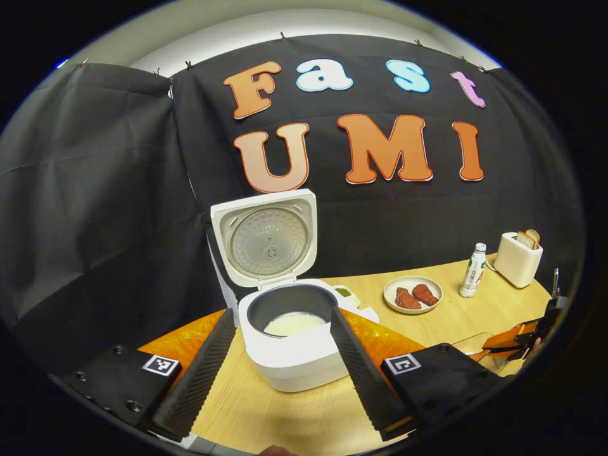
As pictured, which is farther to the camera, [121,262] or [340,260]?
[340,260]

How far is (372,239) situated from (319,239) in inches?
8.63

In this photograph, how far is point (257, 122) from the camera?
75.3 cm

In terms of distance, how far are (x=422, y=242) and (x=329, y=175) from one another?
0.487 m

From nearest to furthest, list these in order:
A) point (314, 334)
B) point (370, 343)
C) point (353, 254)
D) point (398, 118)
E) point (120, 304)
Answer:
point (370, 343) < point (314, 334) < point (120, 304) < point (398, 118) < point (353, 254)

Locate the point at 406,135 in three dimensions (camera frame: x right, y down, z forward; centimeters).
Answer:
(40.0, -39.4, 62.0)

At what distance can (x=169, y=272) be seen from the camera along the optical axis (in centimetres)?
67.8

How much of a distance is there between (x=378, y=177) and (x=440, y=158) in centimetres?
28.8

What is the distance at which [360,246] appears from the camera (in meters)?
0.808

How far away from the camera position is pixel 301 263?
54.0 cm

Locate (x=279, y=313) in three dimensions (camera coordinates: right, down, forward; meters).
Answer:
(-0.062, 0.269, 0.510)

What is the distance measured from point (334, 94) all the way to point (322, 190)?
46.5 centimetres

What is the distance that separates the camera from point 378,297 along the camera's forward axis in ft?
1.999

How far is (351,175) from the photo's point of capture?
73.1 cm

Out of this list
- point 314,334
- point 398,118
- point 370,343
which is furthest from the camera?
point 398,118

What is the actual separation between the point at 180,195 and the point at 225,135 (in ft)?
1.273

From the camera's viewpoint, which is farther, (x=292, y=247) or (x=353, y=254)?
(x=353, y=254)

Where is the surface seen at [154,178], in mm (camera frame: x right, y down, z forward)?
(-610, -243, 649)

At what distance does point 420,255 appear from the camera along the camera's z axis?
2.438 ft

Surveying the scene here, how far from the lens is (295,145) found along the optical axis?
0.750 m

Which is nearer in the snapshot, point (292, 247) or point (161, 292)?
point (292, 247)

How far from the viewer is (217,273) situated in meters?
1.016

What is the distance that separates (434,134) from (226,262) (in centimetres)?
87.9
